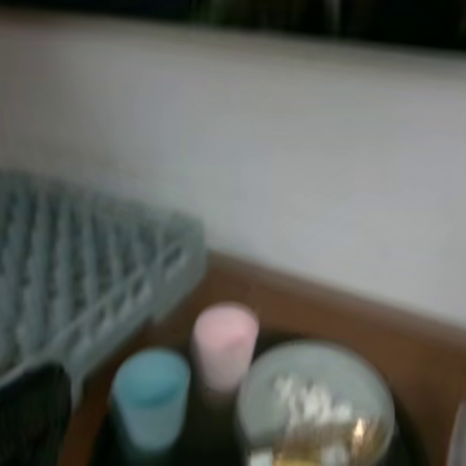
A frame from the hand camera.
gripper centering move for the cup at 149,388	Left 0.13 m / down 0.28 m
